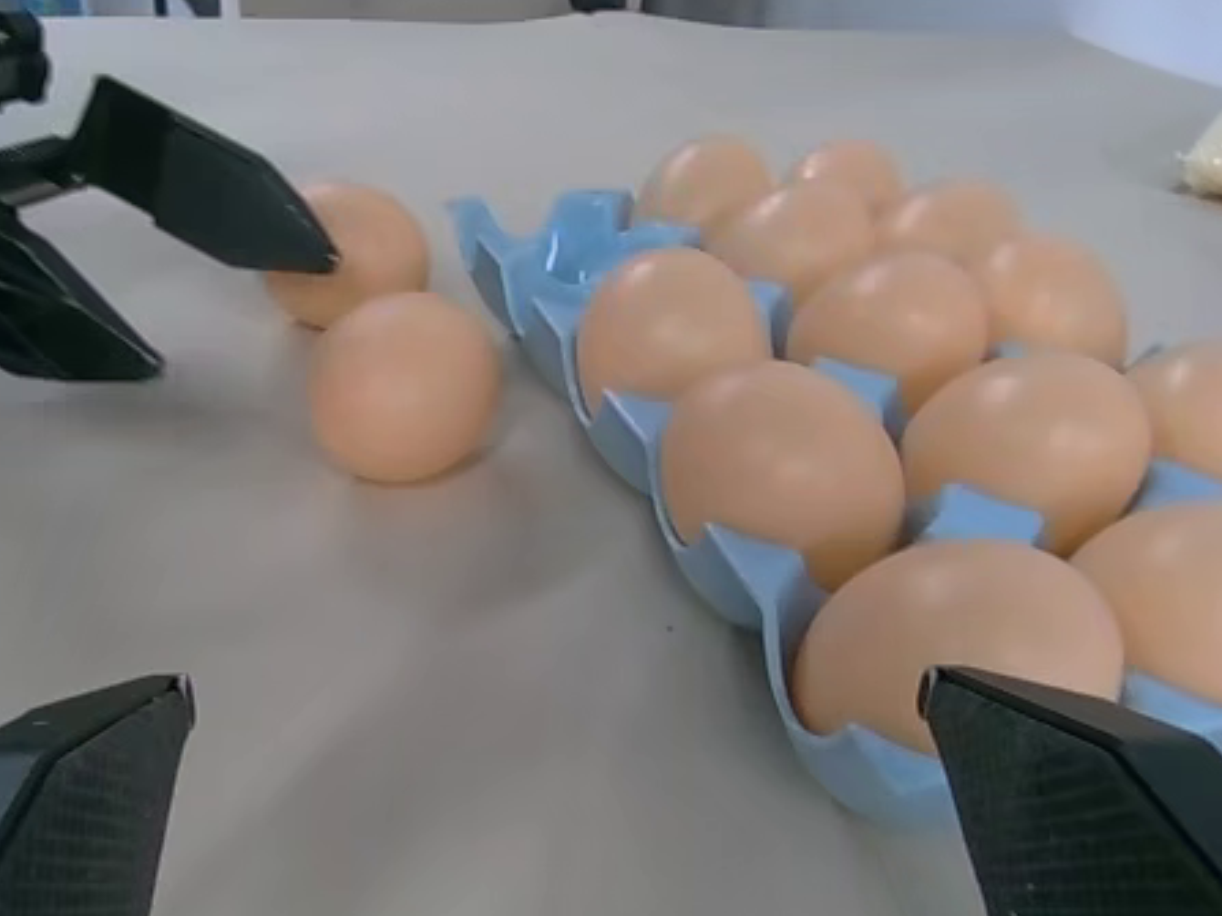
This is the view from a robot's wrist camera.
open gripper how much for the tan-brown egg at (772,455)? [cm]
4.6 centimetres
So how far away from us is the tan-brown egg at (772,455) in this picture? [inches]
7.5 inches
